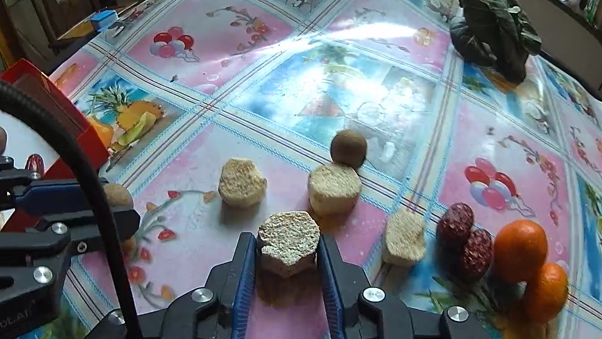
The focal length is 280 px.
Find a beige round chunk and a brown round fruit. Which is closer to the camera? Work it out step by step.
Beige round chunk: pixel (288, 237), depth ≈ 11.3 cm
Brown round fruit: pixel (348, 147), depth ≈ 14.6 cm
Depths: 11.3 < 14.6
Closer to the camera: beige round chunk
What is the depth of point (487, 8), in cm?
21.6
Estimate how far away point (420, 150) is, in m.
0.166
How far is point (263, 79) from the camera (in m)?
0.212
